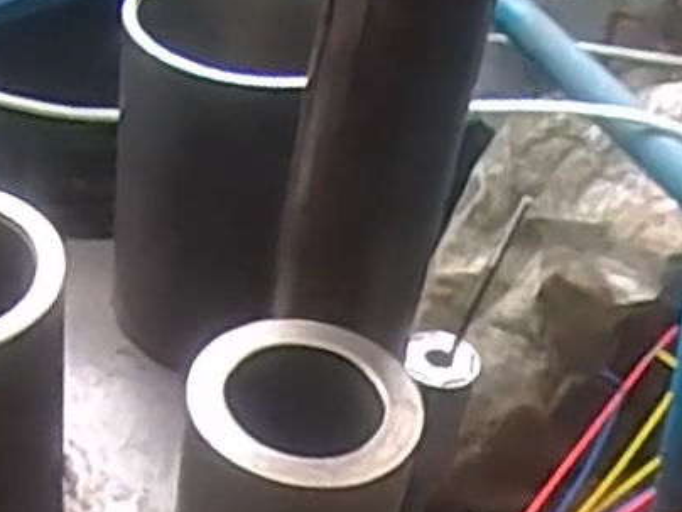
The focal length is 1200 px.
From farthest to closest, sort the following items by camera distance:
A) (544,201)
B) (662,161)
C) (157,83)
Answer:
(544,201) → (662,161) → (157,83)

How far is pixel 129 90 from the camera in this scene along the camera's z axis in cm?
58.3

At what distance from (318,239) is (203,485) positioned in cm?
11.3

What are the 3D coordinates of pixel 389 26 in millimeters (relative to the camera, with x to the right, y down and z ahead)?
(17, -83, 439)

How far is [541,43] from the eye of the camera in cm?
73.2

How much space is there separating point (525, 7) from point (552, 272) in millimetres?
159

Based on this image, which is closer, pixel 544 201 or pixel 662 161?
pixel 662 161

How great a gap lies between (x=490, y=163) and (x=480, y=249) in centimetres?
6.2

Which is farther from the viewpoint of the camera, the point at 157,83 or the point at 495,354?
the point at 495,354

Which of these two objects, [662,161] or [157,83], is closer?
[157,83]

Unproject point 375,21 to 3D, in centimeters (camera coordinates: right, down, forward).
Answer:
(1.2, -8.4, 43.8)

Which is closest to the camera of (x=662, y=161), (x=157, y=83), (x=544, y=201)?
(x=157, y=83)

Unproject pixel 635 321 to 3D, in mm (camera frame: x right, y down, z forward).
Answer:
(172, 39, 738)

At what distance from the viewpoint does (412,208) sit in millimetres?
493

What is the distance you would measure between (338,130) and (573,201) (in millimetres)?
350

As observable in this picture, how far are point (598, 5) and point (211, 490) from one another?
633mm

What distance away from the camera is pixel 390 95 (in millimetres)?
458

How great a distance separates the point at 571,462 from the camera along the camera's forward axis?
2.219 ft

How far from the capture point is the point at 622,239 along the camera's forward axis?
28.99 inches

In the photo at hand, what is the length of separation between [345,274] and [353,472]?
0.329ft

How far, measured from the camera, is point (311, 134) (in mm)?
480

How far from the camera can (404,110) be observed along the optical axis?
46.2cm

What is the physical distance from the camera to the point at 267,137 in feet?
1.80
